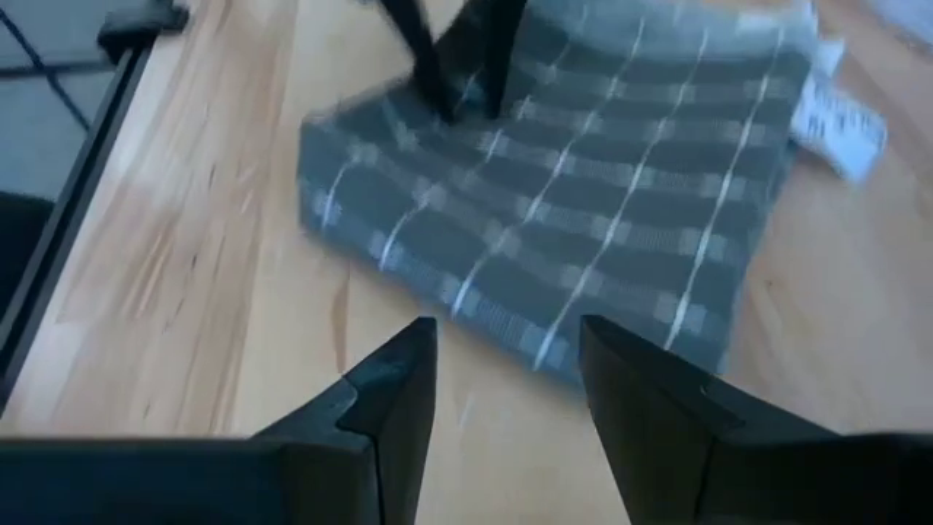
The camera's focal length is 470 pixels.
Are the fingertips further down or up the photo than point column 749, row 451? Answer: Up.
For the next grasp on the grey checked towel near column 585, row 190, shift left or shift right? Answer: right
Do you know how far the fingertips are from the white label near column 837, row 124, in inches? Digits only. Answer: 9
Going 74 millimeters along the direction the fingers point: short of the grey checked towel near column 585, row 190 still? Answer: Yes.
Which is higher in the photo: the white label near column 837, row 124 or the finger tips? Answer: The white label near column 837, row 124.
